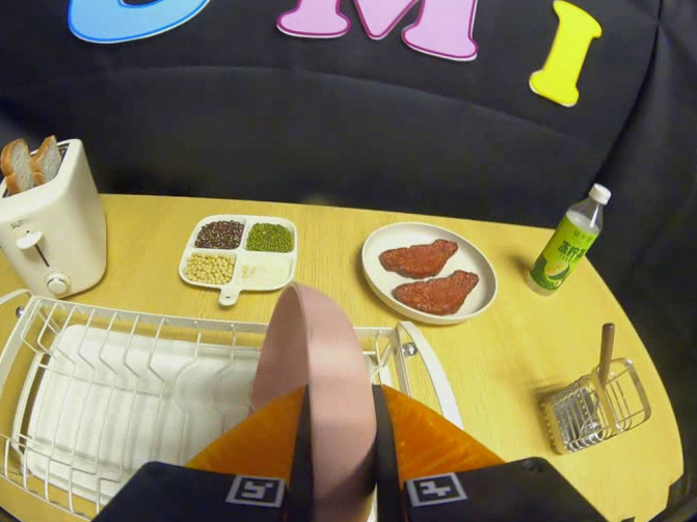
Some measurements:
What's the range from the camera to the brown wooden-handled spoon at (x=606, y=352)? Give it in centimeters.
25 centimeters
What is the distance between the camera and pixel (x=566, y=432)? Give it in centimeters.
27 centimeters
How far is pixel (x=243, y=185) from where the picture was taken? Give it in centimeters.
60 centimeters
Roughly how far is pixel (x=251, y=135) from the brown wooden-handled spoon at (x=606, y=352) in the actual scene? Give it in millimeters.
611 millimeters
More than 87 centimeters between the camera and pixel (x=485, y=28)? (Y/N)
N
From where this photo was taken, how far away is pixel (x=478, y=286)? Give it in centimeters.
46 centimeters
